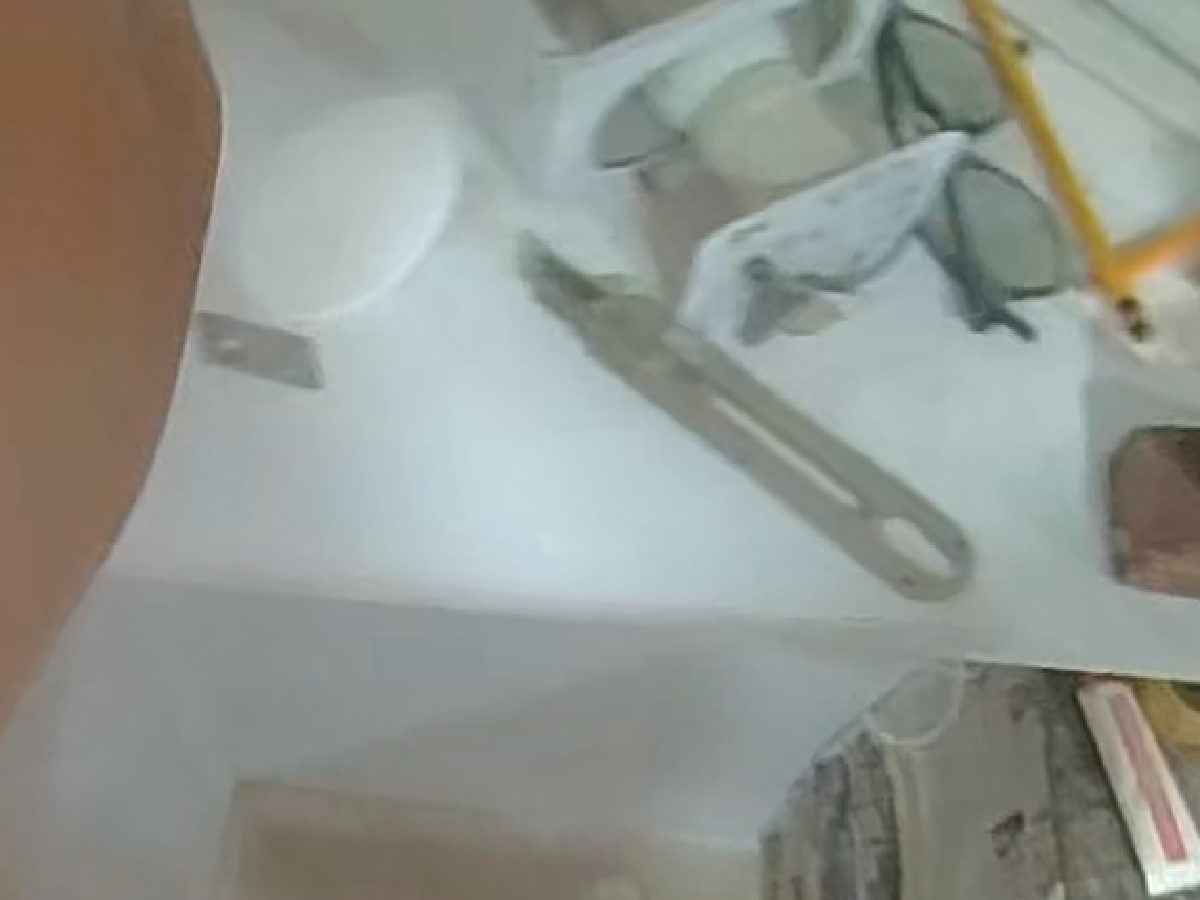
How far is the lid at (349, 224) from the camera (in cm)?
47.4
